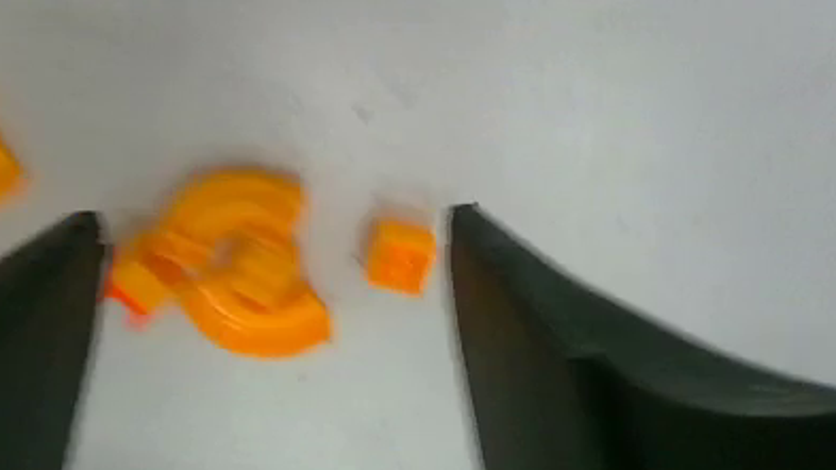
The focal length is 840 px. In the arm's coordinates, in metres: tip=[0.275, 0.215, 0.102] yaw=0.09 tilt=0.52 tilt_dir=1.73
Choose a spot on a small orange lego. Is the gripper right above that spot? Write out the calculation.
Small orange lego: at (400, 249)
Spot straight below the gripper: (295, 94)
Gap right in the image ≈ 0.027 m
Gap up in the image ≈ -0.043 m
Image right, in the arm's axes = (cos(yaw), sin(yaw)) = (cos(0.09), sin(0.09)) = (0.996, 0.090)
Image up, in the arm's axes = (-sin(yaw), cos(yaw)) = (-0.090, 0.996)
Move = gap right · image right + gap up · image up = 0.027 · (0.996, 0.090) + (-0.043) · (-0.090, 0.996) = (0.031, -0.040) m
Target = tip + move = (0.275, 0.215) + (0.031, -0.040) = (0.306, 0.175) m
Distance to move = √(0.031² + (-0.040)²) = 0.051 m
Lined up (within 0.02 m)? 0.051 ≥ 0.02, so no
